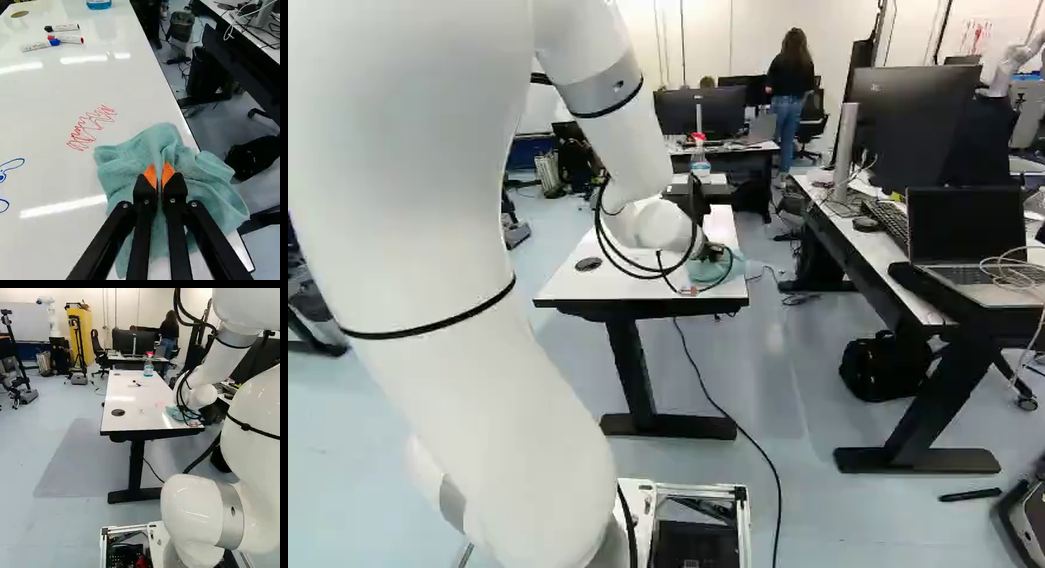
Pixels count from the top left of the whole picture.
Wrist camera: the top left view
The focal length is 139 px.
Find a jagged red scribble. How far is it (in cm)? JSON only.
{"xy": [89, 126], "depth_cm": 28.2}
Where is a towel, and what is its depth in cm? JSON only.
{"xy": [123, 174], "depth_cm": 20.0}
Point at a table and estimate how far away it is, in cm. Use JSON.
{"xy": [36, 116], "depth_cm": 28.8}
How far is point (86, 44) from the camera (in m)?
0.446
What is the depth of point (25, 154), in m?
0.245
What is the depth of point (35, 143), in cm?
25.7
